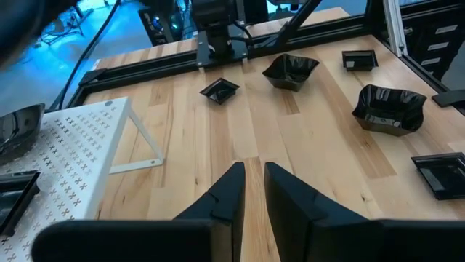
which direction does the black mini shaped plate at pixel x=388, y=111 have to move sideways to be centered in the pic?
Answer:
left
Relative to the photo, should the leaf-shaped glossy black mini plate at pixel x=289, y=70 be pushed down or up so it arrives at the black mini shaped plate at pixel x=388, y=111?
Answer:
down
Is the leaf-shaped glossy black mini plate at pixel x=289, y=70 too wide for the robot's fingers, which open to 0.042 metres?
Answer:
yes
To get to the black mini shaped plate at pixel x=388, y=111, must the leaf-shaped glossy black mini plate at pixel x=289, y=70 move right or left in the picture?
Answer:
right
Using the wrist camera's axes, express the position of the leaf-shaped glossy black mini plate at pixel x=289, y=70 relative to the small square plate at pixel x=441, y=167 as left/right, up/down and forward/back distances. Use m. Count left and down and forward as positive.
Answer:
0.152, -0.177, 0.192
